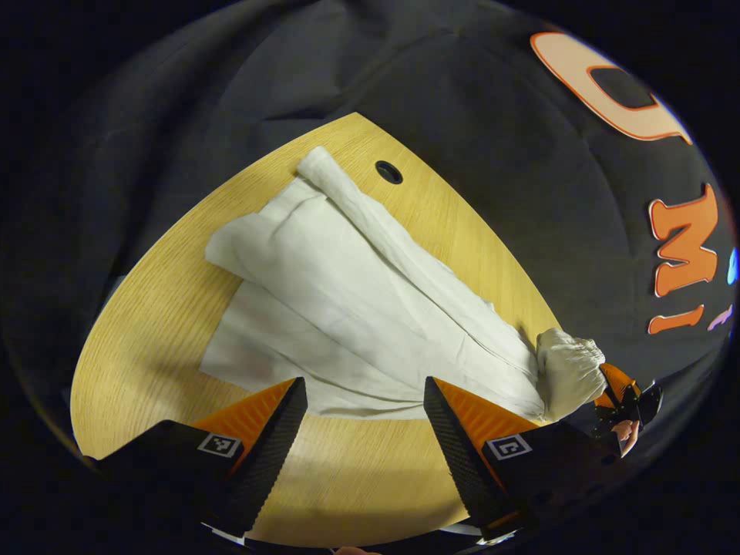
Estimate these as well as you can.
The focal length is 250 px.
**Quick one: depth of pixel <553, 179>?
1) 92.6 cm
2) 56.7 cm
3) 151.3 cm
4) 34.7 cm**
4) 34.7 cm

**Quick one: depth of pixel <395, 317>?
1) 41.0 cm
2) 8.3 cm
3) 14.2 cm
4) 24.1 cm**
4) 24.1 cm

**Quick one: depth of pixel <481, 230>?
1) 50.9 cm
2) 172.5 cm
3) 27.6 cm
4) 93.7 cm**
1) 50.9 cm

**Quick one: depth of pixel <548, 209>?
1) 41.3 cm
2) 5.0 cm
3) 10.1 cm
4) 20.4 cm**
1) 41.3 cm

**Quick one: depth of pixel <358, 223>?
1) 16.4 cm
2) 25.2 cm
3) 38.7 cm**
2) 25.2 cm

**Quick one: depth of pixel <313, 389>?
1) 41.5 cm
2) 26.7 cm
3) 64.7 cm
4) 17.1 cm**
4) 17.1 cm

